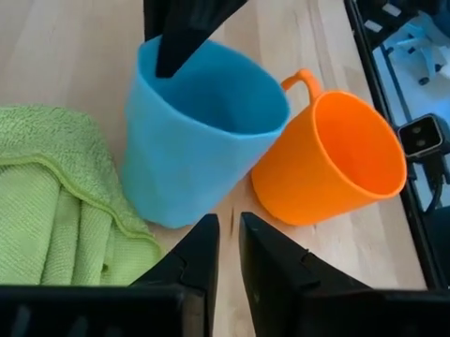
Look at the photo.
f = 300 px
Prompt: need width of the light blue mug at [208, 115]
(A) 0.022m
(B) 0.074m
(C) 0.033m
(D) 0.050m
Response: (B)

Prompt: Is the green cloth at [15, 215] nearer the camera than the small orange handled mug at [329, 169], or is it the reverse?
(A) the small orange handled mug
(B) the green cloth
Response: (B)

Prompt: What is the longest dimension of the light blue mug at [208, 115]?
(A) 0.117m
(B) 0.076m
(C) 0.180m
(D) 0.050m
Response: (A)

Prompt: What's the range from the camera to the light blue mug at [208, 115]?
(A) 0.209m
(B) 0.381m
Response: (A)

